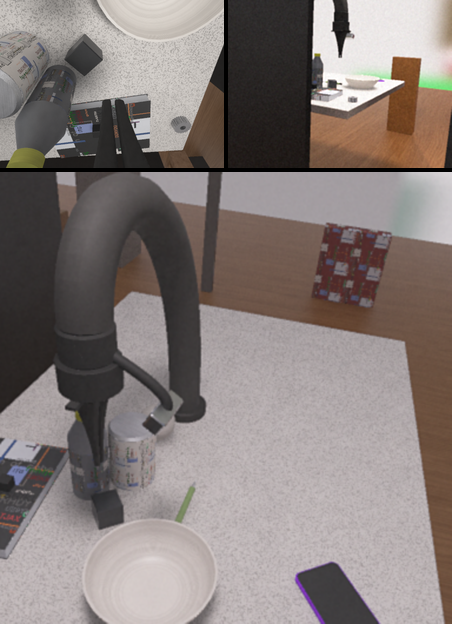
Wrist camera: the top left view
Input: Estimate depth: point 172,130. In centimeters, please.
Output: Approximately 36.5cm.
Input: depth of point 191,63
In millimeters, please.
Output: Depth: 266mm.
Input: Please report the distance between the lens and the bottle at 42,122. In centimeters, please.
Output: Looks like 14.9cm.
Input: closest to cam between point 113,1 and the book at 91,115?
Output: It's point 113,1.
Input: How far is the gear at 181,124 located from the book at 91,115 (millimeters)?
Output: approx 191mm
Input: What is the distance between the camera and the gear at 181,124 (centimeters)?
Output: It's roughly 32.6cm from the lens.
